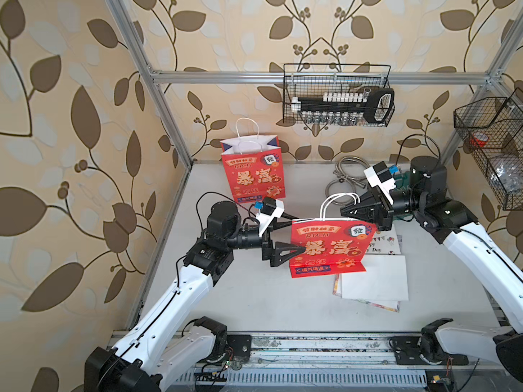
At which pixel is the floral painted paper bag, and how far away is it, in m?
(394, 305), 0.832 m
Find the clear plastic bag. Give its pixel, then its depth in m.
(508, 176), 0.713 m
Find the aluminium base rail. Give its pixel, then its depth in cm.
(282, 360), 74.0 cm
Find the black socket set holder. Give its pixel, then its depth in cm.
(377, 106), 85.2 cm
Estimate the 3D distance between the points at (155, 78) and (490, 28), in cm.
110.9
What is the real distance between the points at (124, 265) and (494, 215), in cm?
125.4
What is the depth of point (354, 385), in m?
0.71
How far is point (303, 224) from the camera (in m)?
0.61
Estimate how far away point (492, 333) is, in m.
0.51
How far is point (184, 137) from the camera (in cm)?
116.4
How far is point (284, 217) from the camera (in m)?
0.68
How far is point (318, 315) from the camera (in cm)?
82.3
